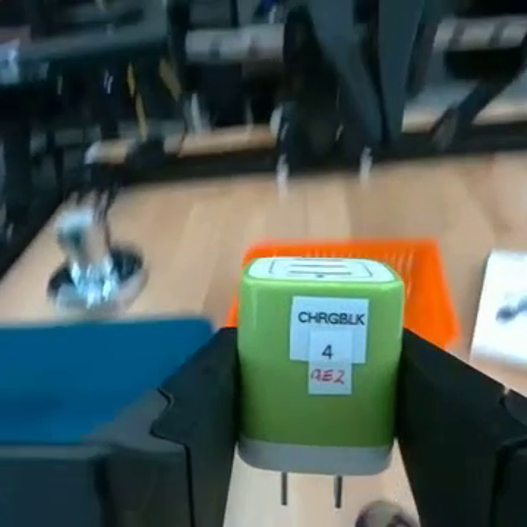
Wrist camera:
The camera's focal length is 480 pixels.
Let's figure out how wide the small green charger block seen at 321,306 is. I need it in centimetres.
3.0
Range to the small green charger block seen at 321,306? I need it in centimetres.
8.9
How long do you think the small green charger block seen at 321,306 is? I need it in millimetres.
43
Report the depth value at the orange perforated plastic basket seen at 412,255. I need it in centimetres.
38.2
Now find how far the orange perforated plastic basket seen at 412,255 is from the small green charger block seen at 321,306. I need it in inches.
12.4
